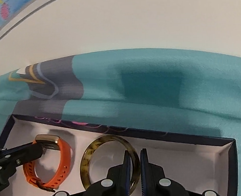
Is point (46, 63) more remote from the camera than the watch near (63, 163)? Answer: Yes.
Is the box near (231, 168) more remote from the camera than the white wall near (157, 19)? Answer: No.
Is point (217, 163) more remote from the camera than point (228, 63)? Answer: No.
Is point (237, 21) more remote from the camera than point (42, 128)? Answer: No.
